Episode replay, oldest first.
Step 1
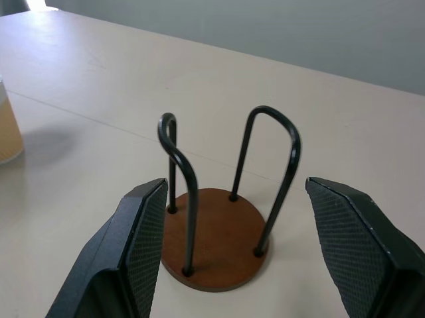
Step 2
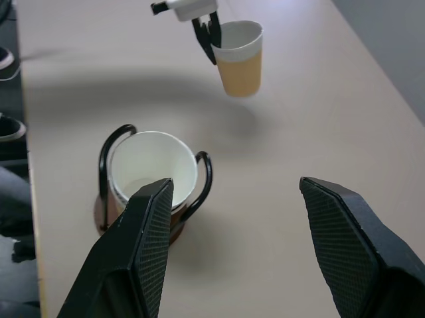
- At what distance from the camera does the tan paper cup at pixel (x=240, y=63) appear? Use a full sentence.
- The tan paper cup at pixel (x=240, y=63) lies at roughly 340 mm from the camera.
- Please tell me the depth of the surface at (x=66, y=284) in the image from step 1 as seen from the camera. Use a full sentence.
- The photo places the surface at (x=66, y=284) in the image from step 1 at a depth of 57 mm.
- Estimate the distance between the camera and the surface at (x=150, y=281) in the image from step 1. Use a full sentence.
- The estimated depth of the surface at (x=150, y=281) in the image from step 1 from the camera is 76 mm.
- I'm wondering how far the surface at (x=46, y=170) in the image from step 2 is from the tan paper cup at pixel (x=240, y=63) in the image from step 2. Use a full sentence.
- A straight line from the tan paper cup at pixel (x=240, y=63) in the image from step 2 to the surface at (x=46, y=170) in the image from step 2 would be 271 mm long.
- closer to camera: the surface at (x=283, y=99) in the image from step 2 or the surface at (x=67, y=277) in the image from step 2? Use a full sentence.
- Comparing how far the surface at (x=283, y=99) in the image from step 2 and the surface at (x=67, y=277) in the image from step 2 are from the camera, the nearer is the surface at (x=67, y=277) in the image from step 2.
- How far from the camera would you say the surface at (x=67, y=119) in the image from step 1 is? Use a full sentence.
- The surface at (x=67, y=119) in the image from step 1 sits 374 mm from the camera.
